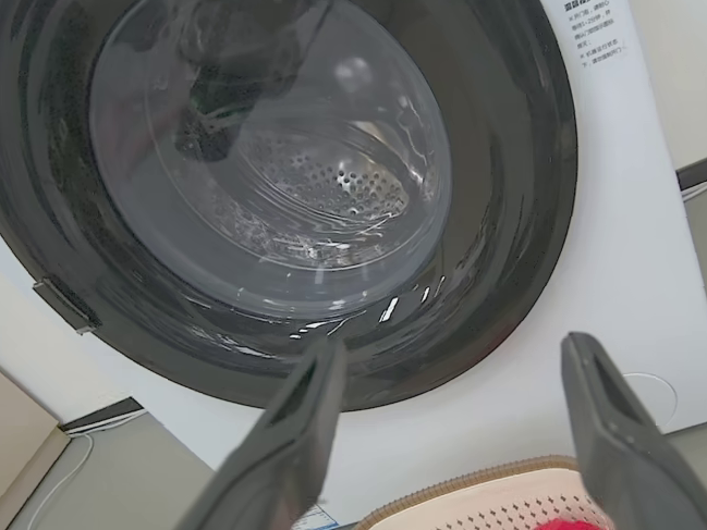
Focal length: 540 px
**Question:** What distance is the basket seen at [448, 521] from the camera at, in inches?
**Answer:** 22.0

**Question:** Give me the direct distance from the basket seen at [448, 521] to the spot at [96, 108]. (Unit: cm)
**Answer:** 52.0

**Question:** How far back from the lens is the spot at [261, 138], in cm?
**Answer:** 52.6

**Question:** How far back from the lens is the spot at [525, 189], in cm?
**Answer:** 45.5

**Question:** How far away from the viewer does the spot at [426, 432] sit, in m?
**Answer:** 0.646

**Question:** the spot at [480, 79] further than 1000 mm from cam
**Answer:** no

